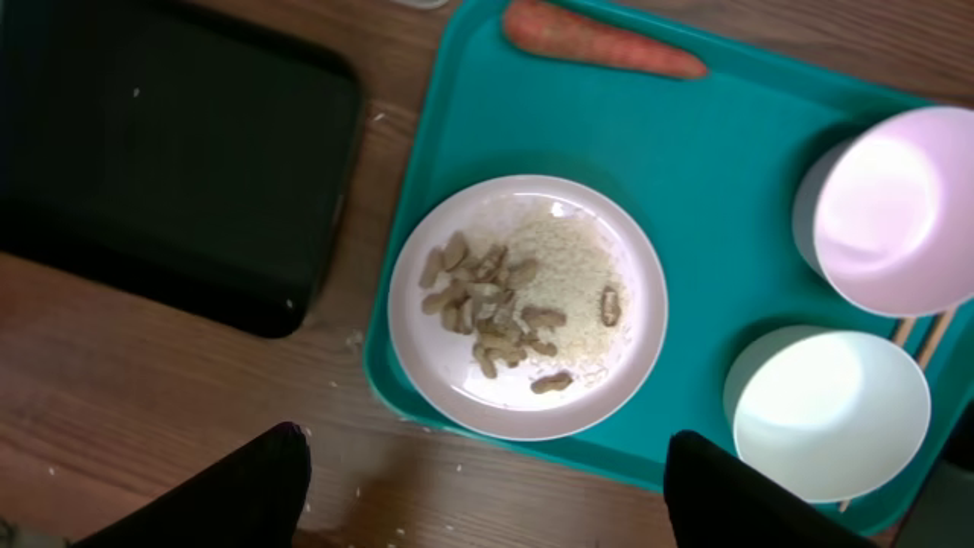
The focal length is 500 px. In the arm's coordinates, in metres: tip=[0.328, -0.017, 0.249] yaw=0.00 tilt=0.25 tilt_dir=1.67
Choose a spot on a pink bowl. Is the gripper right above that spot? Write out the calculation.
Pink bowl: at (884, 200)
Spot straight below the gripper: (498, 252)
Gap right in the picture ≈ 0.250 m
Gap up in the picture ≈ 0.038 m
Picture right, in the arm's axes = (cos(yaw), sin(yaw)) = (cos(0.00), sin(0.00)) = (1.000, 0.000)
Picture up, in the arm's axes = (-sin(yaw), cos(yaw)) = (0.000, 1.000)
Move = gap right × picture right + gap up × picture up = 0.250 × (1.000, 0.000) + 0.038 × (0.000, 1.000) = (0.250, 0.038) m
New position = tip + move = (0.328, -0.017) + (0.250, 0.038) = (0.578, 0.021) m
Length of the move = √(0.250² + 0.038²) = 0.253 m
Lined up (within 0.02 m)? 0.253 ≥ 0.02, so no
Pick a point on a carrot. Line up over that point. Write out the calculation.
Carrot: at (545, 29)
Spot straight below the gripper: (498, 252)
Gap right in the picture ≈ 0.026 m
Gap up in the picture ≈ 0.134 m
Picture right, in the arm's axes = (cos(yaw), sin(yaw)) = (cos(0.00), sin(0.00)) = (1.000, 0.000)
Picture up, in the arm's axes = (-sin(yaw), cos(yaw)) = (0.000, 1.000)
Move = gap right × picture right + gap up × picture up = 0.026 × (1.000, 0.000) + 0.134 × (0.000, 1.000) = (0.026, 0.134) m
New position = tip + move = (0.328, -0.017) + (0.026, 0.134) = (0.354, 0.117) m
Length of the move = √(0.026² + 0.134²) = 0.136 m
Lined up before moving (within 0.02 m)? 0.136 ≥ 0.02, so no
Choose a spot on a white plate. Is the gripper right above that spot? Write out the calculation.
White plate: at (495, 405)
Spot straight below the gripper: (498, 252)
Gap right in the picture ≈ -0.001 m
Gap up in the picture ≈ -0.115 m
Picture right, in the arm's axes = (cos(yaw), sin(yaw)) = (cos(0.00), sin(0.00)) = (1.000, 0.000)
Picture up, in the arm's axes = (-sin(yaw), cos(yaw)) = (0.000, 1.000)
Move = gap right × picture right + gap up × picture up = -0.001 × (1.000, 0.000) + (-0.115) × (0.000, 1.000) = (-0.001, -0.115) m
New position = tip + move = (0.328, -0.017) + (-0.001, -0.115) = (0.327, -0.132) m
Length of the move = √((-0.001)² + (-0.115)²) = 0.115 m
Lined up (within 0.02 m)? 0.115 ≥ 0.02, so no
